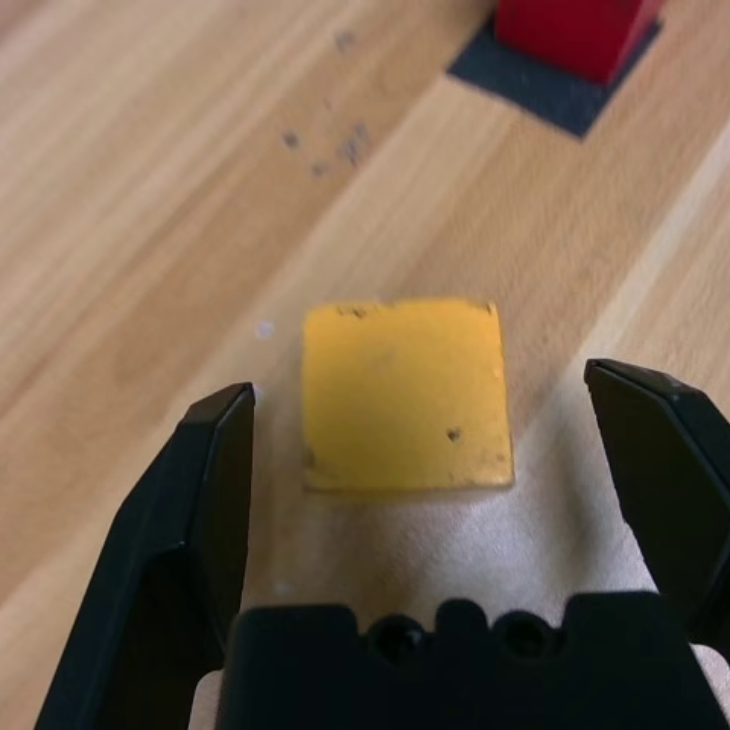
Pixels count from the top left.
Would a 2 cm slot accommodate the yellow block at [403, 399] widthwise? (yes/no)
no

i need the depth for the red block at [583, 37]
17.0 cm

